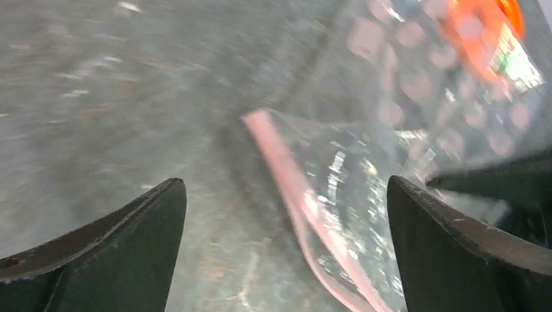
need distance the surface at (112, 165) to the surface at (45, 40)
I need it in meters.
0.090 m
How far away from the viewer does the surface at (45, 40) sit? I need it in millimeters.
251 mm
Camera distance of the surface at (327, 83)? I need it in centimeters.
35.5 cm
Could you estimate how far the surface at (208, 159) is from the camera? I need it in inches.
11.5 in
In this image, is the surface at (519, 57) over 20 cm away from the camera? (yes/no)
yes
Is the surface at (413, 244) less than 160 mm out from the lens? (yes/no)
yes
